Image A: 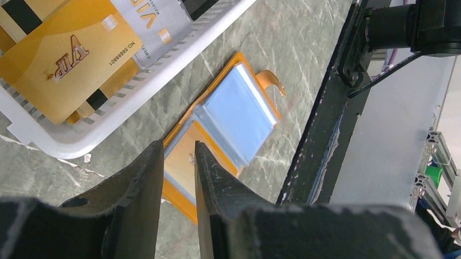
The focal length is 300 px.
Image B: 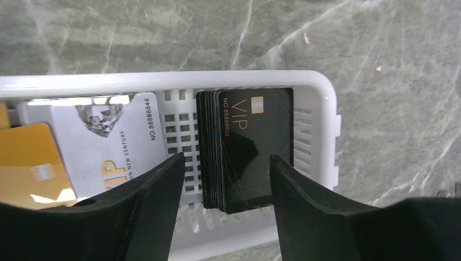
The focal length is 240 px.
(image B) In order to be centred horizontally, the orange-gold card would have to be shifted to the right.
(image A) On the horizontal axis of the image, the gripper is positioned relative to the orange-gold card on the right.
